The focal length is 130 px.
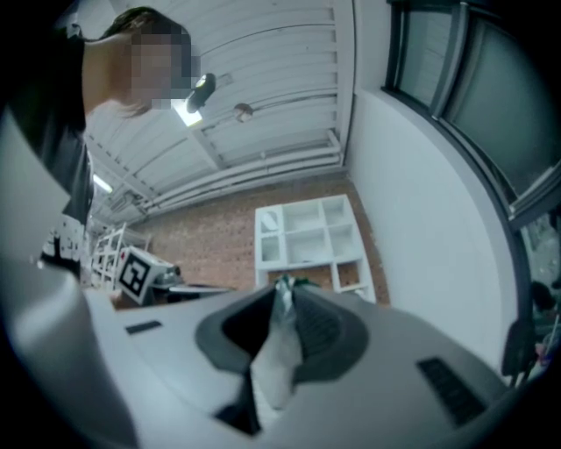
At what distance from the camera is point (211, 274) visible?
5.015 ft

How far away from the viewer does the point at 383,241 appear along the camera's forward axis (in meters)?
1.165

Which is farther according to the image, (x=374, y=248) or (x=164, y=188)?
(x=164, y=188)

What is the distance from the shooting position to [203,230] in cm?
184.7

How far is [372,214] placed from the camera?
52.77 inches

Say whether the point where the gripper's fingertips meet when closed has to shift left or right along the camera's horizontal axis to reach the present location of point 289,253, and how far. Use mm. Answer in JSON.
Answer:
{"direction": "right", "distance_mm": 70}

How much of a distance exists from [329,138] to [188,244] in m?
2.674

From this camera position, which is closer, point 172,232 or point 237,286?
point 237,286

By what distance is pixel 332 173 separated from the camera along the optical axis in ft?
5.974

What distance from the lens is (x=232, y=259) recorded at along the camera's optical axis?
1.566 meters

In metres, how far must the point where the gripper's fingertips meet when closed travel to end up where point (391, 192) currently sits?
1.278

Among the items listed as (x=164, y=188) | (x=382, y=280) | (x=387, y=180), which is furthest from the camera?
(x=164, y=188)

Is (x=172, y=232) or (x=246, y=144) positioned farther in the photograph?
(x=172, y=232)

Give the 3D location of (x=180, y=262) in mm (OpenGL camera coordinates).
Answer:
(-1612, -650, -1699)

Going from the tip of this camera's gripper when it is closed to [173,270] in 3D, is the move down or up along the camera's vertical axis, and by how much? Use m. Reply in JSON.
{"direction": "down", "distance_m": 0.033}

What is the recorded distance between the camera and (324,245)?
134.7 centimetres

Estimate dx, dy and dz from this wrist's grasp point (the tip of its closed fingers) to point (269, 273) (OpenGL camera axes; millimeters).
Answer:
(-151, -530, -1305)

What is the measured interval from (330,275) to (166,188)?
3238mm

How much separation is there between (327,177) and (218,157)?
1632 millimetres

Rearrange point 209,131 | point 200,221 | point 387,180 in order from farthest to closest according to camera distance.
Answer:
point 200,221 → point 209,131 → point 387,180

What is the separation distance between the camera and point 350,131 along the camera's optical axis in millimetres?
1385

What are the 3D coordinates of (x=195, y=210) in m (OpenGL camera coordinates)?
(-1.566, 0.193, -2.076)

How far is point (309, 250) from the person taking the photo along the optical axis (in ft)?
4.484

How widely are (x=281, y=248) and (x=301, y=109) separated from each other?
1.616m

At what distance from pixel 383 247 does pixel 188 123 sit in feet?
7.732

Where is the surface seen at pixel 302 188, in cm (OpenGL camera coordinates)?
(26.7, 44.7, -180.4)

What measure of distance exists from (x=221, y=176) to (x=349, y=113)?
5.840 ft
